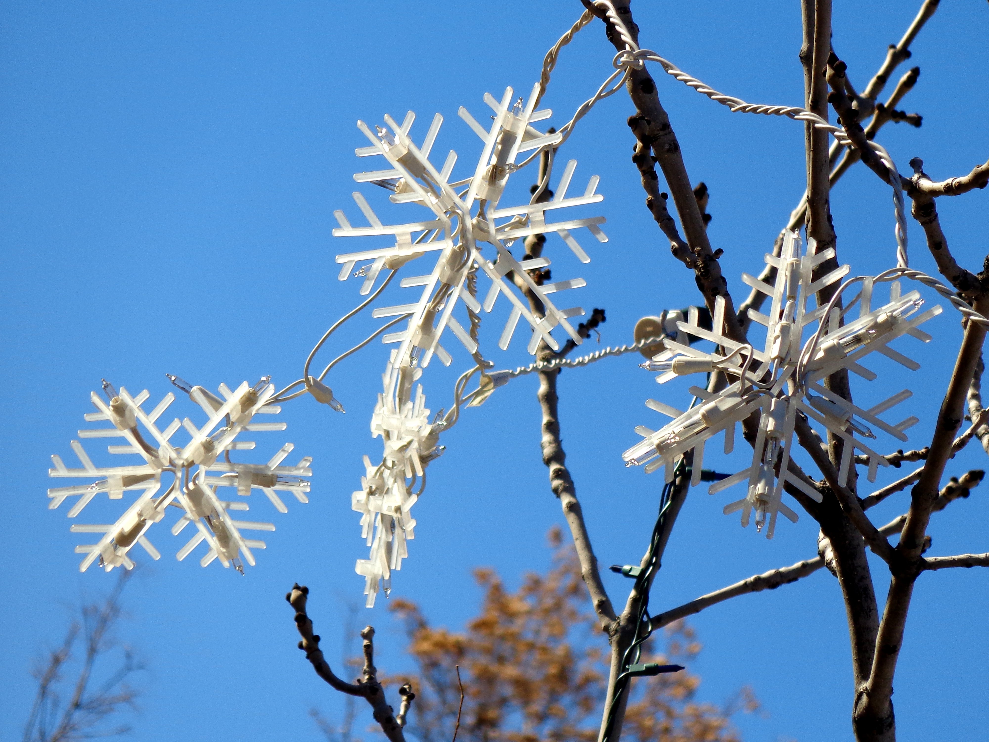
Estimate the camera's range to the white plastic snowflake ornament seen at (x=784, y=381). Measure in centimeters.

Approximately 43.8 cm.

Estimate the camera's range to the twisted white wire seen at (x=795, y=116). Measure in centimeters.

Approximately 46.0 cm.

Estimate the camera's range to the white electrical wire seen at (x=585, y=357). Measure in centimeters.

Approximately 51.1 cm.

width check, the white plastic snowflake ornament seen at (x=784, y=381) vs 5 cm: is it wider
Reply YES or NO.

YES.

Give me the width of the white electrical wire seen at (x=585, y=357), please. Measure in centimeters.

Approximately 0.4 cm.

